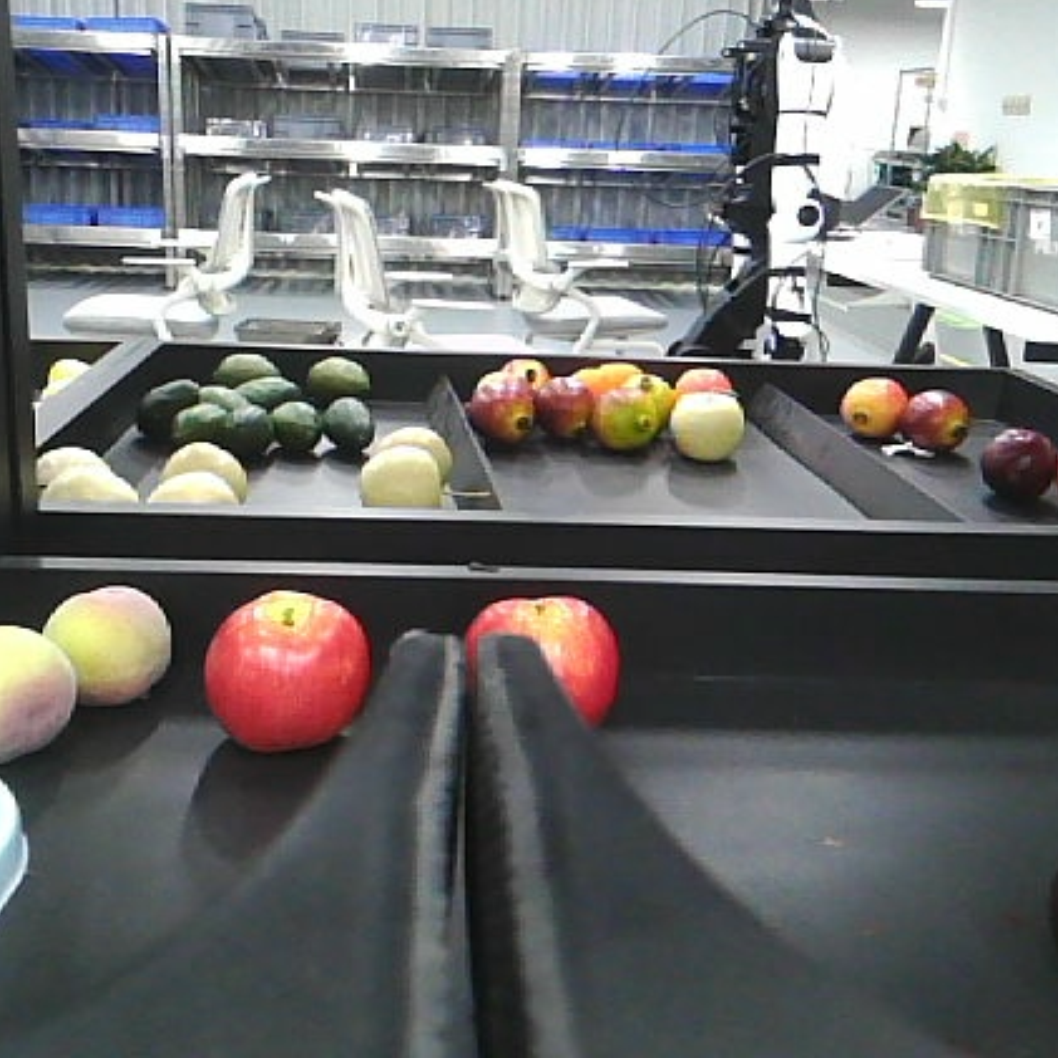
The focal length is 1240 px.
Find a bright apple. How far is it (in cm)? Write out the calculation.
Position in the image: (290, 654)
Edge pixels: (204, 670), (370, 670)
Span in pixels = 370 - 204 = 166 px
True span ≈ 9.7 cm
Depth = focal length · true span / span in pixels = 1240 · 9.7 / 166 = 72.5 cm
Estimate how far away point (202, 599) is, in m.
0.84
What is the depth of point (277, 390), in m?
1.46
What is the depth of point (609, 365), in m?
1.58
